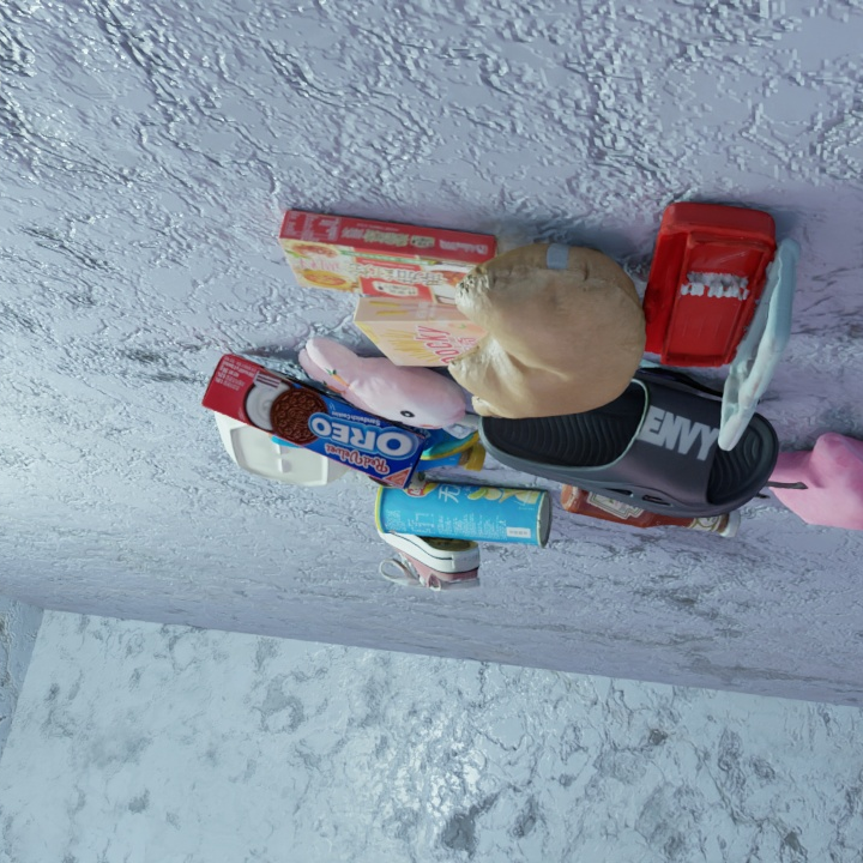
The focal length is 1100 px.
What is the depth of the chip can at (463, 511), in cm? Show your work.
Edges: (376, 504), (551, 519)
Actual span across the line of sight: about 21.8 cm
Span in pixels = sqrt((551 - 376)^2 + (519 - 504)^2) = 176 px
Distance = focal length * actual span / span in pixels = 1100 * 21.8 / 176 = 136.2 cm
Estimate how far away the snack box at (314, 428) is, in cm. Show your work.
Edges: (211, 377), (418, 464)
Actual span across the line of sight: about 21.3 cm
Span in pixels = sqrt((418 - 211)^2 + (464 - 377)^2) = 225 px
Distance = focal length * actual span / span in pixels = 1100 * 21.3 / 225 = 104.1 cm
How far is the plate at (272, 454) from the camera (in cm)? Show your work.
Edges: (214, 415), (348, 470)
Actual span across the line of sight: about 16.6 cm
Span in pixels = sqrt((348 - 214)^2 + (470 - 415)^2) = 145 px
Distance = focal length * actual span / span in pixels = 1100 * 16.6 / 145 = 125.9 cm
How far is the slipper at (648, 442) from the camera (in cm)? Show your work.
Edges: (482, 418), (749, 501)
Actual span across the line of sight: about 24.2 cm
Span in pixels = sqrt((749 - 482)^2 + (501 - 418)^2) = 280 px
Distance = focal length * actual span / span in pixels = 1100 * 24.2 / 280 = 95.1 cm
